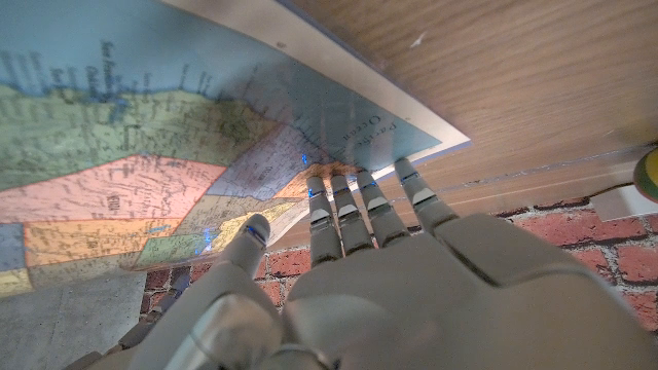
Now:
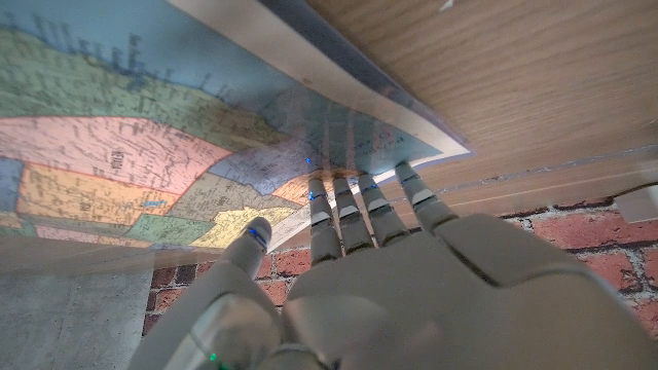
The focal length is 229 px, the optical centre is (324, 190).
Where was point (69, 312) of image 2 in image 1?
[61, 317]
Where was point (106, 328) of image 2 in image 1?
[99, 332]
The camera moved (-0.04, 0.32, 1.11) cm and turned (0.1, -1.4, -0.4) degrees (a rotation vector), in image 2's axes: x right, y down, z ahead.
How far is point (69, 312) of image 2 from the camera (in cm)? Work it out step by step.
Same point in image 1: (61, 317)
Lens distortion: small, but non-square pixels can throw off triangulation
Depth by eye ≈ 66.8 cm
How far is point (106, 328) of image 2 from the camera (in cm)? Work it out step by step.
Same point in image 1: (99, 332)
Lens distortion: small, but non-square pixels can throw off triangulation
Depth by eye ≈ 73.5 cm
